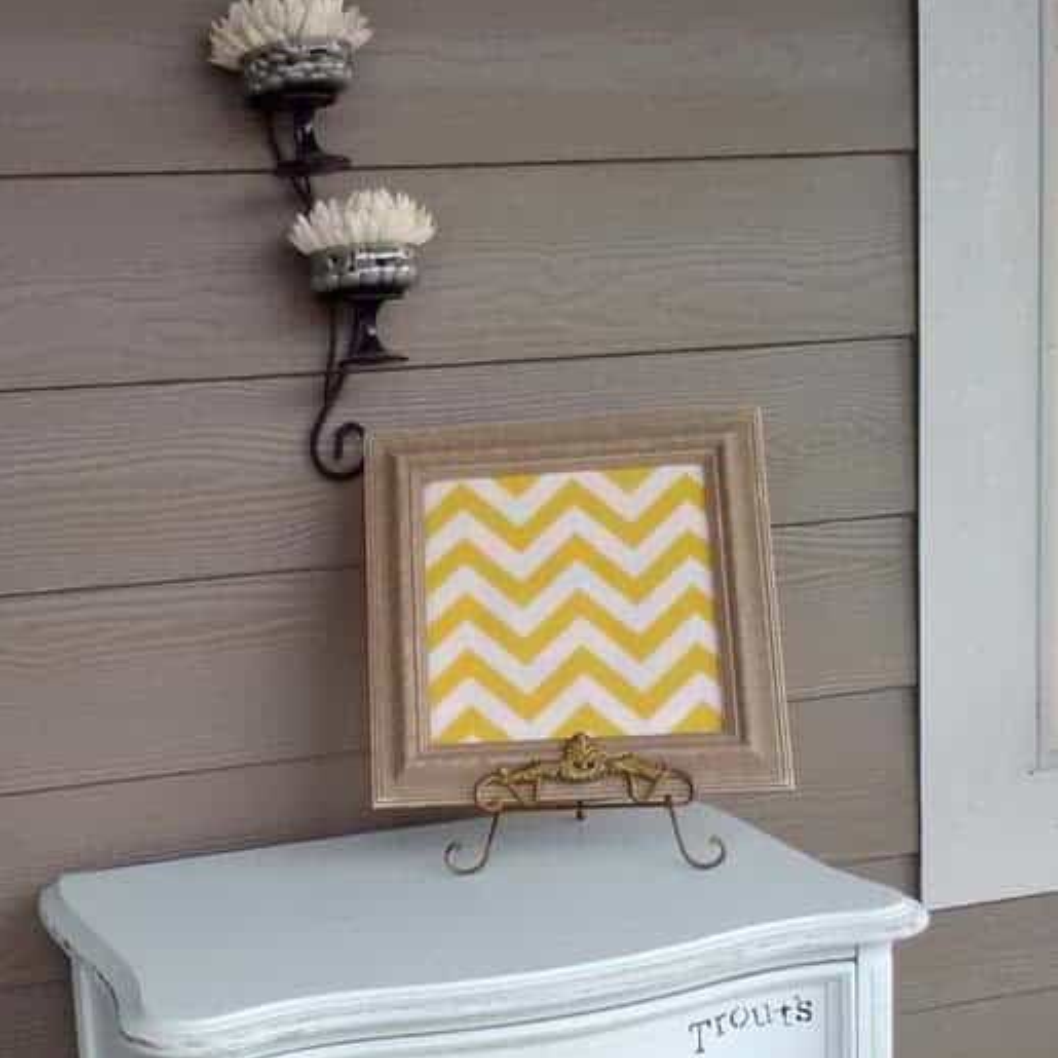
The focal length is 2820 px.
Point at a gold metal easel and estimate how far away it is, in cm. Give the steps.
Location: (570, 796)
Endpoints: (475, 800), (693, 791)
Span in the image = sqrt((693 - 475)^2 + (800 - 791)^2) = 218 px
Physical span: about 18.0 cm
Depth = focal length * physical span / span in the image = 2820 * 18.0 / 218 = 232.8 cm
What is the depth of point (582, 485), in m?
2.377
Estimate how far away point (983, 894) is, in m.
2.710
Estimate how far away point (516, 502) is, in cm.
237.1
